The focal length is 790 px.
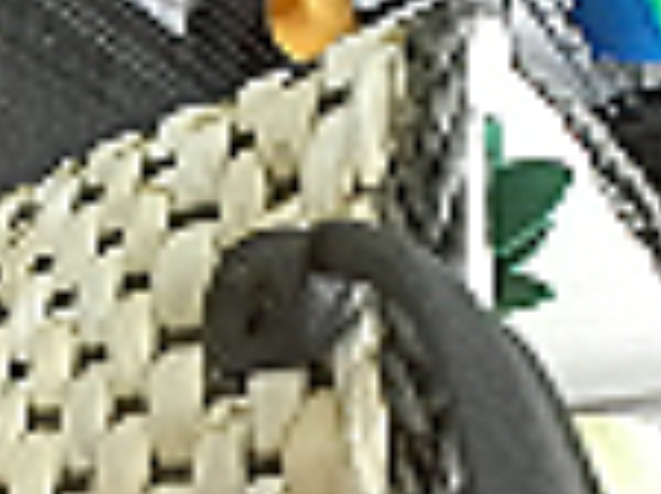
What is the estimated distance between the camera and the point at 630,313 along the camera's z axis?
533 millimetres

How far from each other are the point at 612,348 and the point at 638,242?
84mm

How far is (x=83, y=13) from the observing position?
1.097m

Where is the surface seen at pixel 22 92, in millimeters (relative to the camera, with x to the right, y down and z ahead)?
(-385, -192, 985)

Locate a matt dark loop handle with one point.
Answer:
(506, 427)

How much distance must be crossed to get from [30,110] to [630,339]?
2.509 ft

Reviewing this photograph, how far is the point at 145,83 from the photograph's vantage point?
1165mm

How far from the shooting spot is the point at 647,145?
1.161 meters

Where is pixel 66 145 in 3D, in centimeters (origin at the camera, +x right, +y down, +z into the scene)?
(-34.2, -13.0, 101.8)

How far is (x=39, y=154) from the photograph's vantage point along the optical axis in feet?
3.225

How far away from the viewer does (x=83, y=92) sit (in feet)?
3.499

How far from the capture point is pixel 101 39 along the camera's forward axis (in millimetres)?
1114

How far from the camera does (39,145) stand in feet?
3.238

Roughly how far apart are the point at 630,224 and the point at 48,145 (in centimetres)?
74.1
